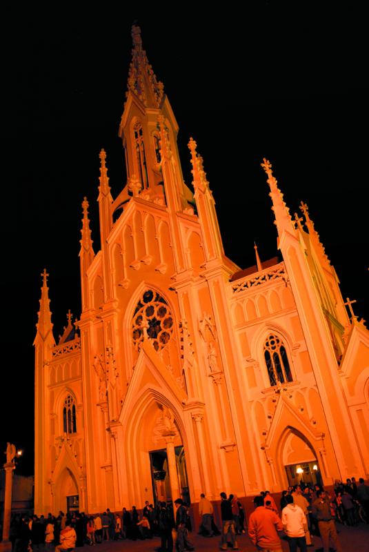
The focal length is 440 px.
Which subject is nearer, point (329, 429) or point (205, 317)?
point (329, 429)

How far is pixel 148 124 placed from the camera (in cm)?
3391

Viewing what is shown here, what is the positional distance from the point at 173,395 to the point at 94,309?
8163mm

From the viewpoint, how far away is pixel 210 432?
63.0ft

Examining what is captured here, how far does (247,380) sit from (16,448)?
28136 millimetres

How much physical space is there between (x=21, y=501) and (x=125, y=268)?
19.3m

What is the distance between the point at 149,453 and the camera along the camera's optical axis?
72.1 ft

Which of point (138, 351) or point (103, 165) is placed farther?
point (103, 165)

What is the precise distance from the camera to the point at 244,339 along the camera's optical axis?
2016cm

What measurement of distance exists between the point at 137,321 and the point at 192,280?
4.32 m

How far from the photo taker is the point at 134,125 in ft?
114

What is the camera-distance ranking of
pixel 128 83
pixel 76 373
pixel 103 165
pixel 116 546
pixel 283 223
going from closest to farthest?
1. pixel 116 546
2. pixel 283 223
3. pixel 76 373
4. pixel 103 165
5. pixel 128 83

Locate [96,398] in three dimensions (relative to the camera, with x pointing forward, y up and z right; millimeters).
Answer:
(23656, -6529, -4671)

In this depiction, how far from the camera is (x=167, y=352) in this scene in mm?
22594

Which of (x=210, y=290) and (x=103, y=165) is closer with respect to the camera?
(x=210, y=290)

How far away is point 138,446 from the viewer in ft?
70.9

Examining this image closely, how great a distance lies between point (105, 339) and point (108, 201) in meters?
9.62

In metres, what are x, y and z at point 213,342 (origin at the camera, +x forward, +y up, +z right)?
(20.62, -3.09, 1.35)

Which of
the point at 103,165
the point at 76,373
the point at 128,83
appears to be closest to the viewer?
the point at 76,373

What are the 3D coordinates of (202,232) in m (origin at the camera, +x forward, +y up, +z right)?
(22.97, 2.23, 0.93)

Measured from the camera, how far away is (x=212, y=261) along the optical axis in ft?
72.1

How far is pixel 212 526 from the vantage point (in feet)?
52.9

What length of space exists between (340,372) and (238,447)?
203 inches
